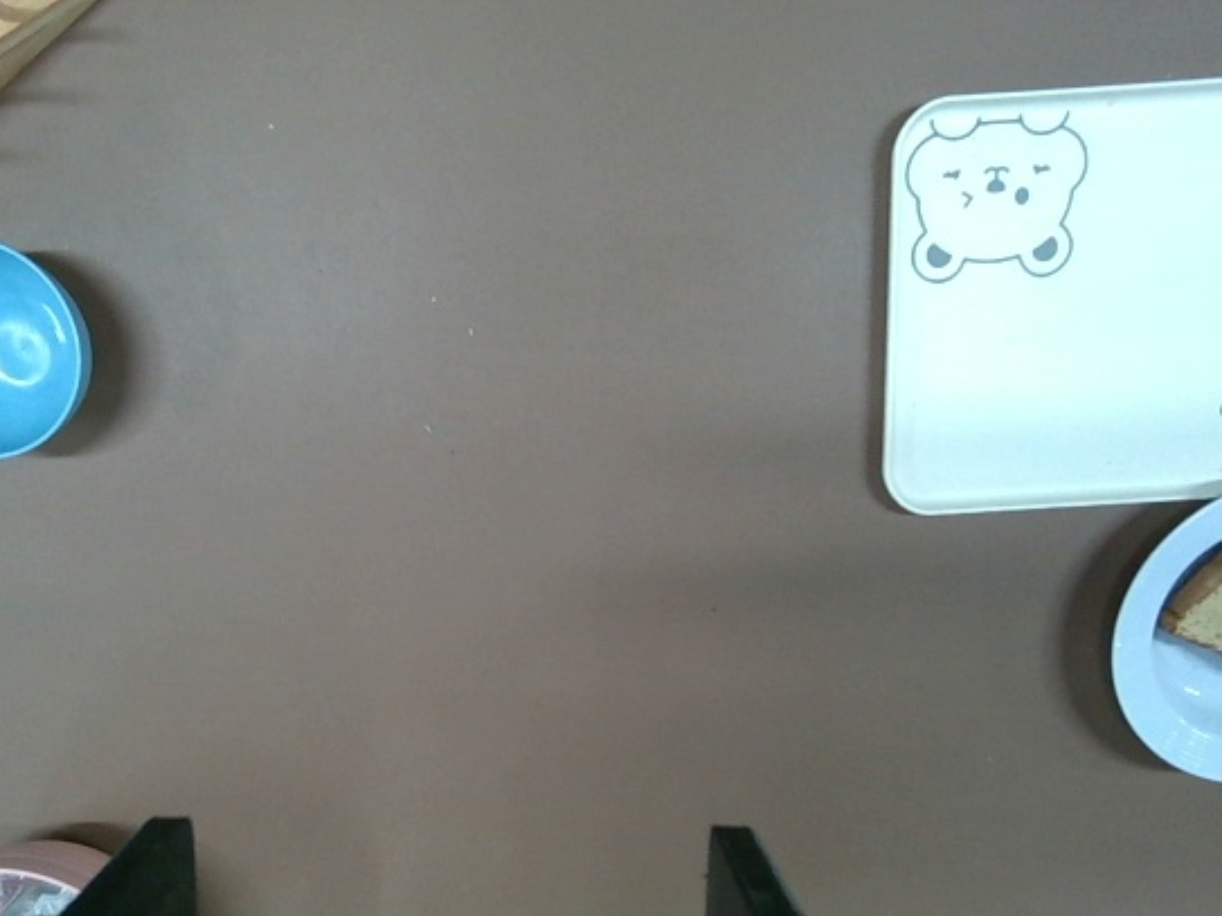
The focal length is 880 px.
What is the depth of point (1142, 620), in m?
0.59
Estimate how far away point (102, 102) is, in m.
0.56
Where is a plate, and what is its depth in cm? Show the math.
Location: (1054, 273)
Edges: (1052, 91), (1052, 505)
Apparent span = 505 − 91 = 414 px
Physical span ≈ 26.7 cm
Depth = focal length × physical span / apparent span = 880 × 26.7 / 414 = 56.8 cm
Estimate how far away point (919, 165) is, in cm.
55.6
